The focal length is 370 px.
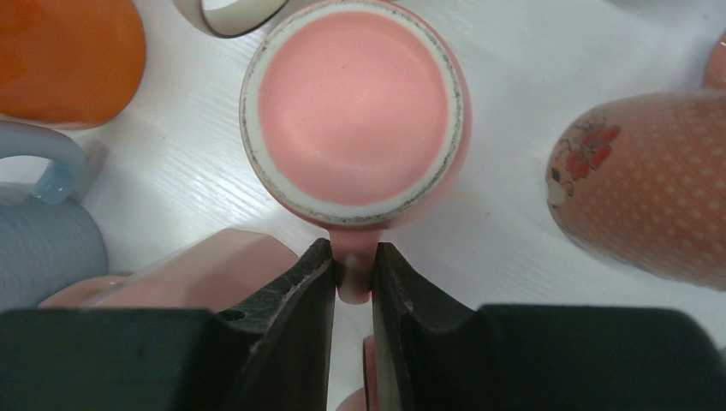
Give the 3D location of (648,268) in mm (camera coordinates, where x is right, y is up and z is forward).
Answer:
(113, -25, 143)

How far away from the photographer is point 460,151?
9.4cm

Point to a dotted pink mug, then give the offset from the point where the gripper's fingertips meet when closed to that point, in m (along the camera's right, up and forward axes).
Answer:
(642, 188), offset (0.101, 0.023, -0.022)

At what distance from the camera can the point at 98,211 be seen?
21.0cm

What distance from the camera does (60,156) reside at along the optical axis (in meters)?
0.18

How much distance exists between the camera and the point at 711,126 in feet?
0.37

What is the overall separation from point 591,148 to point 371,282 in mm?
112

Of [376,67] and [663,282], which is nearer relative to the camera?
[376,67]

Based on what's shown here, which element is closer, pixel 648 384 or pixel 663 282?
pixel 648 384

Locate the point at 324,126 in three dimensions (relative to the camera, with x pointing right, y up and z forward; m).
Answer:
(-0.009, 0.019, 0.092)

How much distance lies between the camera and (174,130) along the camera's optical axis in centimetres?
20.1

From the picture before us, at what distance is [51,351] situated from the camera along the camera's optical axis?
3.1cm

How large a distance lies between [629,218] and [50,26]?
23.4 centimetres

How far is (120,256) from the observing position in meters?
0.21

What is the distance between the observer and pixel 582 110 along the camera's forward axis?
0.611 ft

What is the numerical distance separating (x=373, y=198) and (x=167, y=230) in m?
0.16

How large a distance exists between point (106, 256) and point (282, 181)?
0.585 ft

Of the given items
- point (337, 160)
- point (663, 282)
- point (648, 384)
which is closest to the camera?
point (648, 384)
